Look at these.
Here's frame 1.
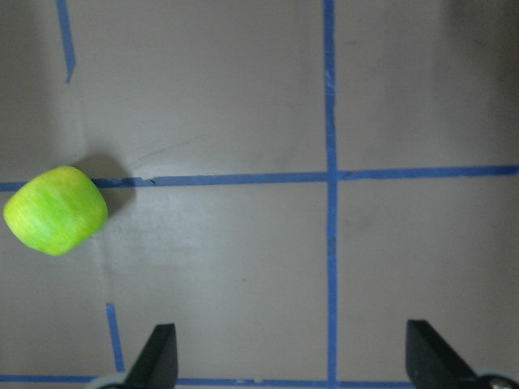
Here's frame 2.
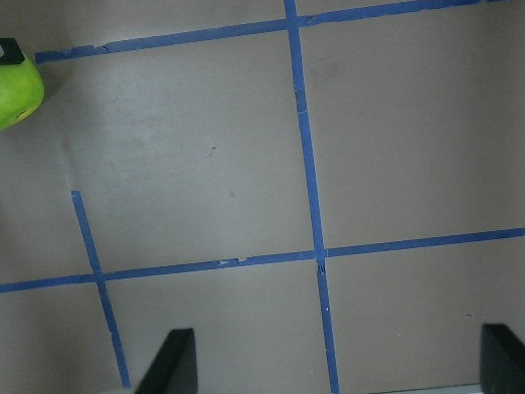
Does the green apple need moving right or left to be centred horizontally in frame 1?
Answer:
right
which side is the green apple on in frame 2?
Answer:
left
